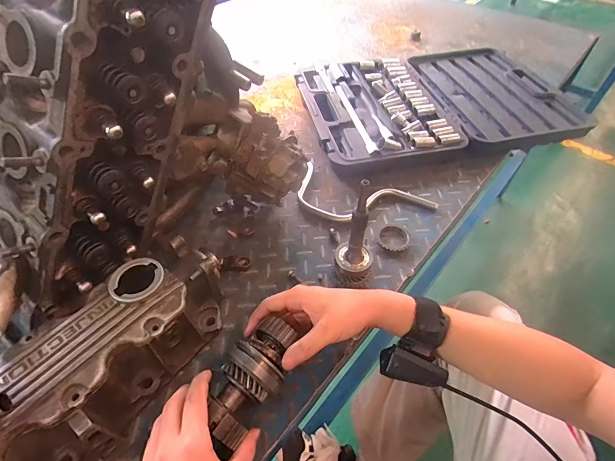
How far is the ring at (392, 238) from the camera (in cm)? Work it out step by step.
Endpoints: (377, 238), (410, 238)
Physical span ≈ 5.1 cm
Span in the image = 410 - 377 = 33 px
Focal length ≈ 340 px
Distance = focal length × physical span / span in the image = 340 × 5.1 / 33 = 52.5 cm
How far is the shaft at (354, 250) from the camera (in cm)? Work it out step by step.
Endpoints: (361, 179), (361, 287)
Physical span ≈ 13.7 cm
Span in the image = 287 - 179 = 108 px
Distance = focal length × physical span / span in the image = 340 × 13.7 / 108 = 43.1 cm
